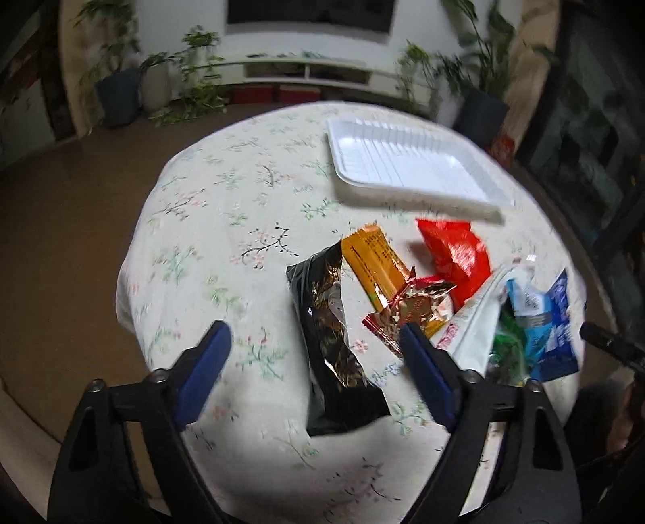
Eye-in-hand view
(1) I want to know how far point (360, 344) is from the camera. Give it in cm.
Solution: About 17 cm.
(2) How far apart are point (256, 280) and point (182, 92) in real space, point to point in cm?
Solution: About 233 cm.
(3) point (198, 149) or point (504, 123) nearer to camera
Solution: Point (198, 149).
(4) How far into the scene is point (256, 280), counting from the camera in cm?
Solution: About 20 cm.
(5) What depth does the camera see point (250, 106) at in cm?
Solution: About 185 cm.
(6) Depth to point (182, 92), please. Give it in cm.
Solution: About 159 cm.
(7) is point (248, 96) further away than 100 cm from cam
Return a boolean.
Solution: True
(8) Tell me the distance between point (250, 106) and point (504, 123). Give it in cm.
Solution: About 250 cm.
